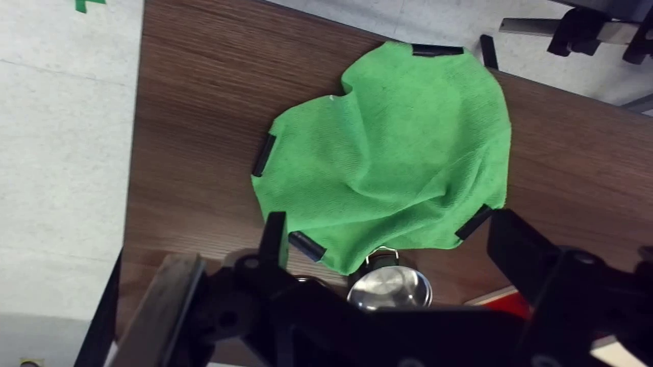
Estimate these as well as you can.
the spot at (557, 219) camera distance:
44.7 cm
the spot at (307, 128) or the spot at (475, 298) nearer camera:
The spot at (307, 128)
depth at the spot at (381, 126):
37.3 cm
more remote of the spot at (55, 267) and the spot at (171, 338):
The spot at (55, 267)
